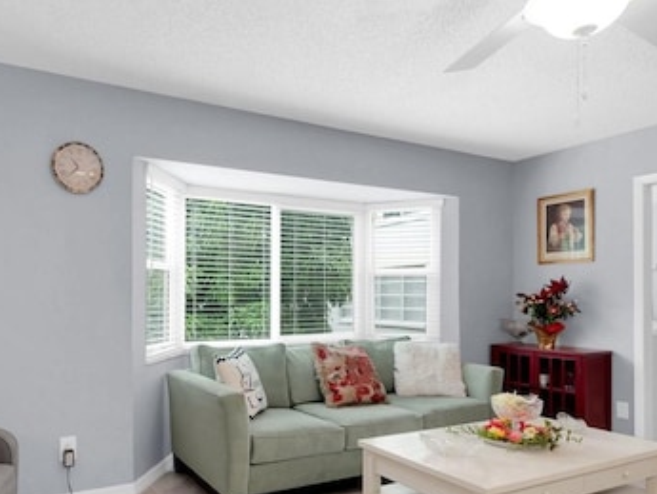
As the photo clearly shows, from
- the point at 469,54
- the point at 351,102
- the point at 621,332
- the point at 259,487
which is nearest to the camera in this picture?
the point at 469,54

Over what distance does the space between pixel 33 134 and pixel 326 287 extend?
9.04 feet

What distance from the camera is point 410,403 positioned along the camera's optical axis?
3.73 meters

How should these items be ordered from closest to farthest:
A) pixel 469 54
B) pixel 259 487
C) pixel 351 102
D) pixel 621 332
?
1. pixel 469 54
2. pixel 259 487
3. pixel 351 102
4. pixel 621 332

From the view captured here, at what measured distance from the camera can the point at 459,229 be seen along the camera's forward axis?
4.85 m

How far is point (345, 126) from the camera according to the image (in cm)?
407

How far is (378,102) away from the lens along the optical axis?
141 inches

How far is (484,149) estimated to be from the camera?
488 centimetres

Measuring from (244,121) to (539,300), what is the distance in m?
2.82

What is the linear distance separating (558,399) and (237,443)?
2.90 meters

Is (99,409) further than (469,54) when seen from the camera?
Yes

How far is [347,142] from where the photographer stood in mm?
4177

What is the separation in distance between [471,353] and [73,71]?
3.83m

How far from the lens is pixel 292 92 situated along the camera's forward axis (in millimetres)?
3327

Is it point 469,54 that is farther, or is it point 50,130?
point 50,130

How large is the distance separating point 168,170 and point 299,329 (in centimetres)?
179

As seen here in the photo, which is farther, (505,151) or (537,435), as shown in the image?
(505,151)

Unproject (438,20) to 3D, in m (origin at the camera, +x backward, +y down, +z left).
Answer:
(-2.57, -1.00, -0.47)

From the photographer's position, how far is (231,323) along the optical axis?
4.11 metres

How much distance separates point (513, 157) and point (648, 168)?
1.08 metres

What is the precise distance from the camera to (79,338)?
280cm

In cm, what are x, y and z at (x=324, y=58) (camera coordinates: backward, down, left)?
(-289, -97, 5)

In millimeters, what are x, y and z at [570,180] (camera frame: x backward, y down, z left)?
(-4861, -528, -1976)
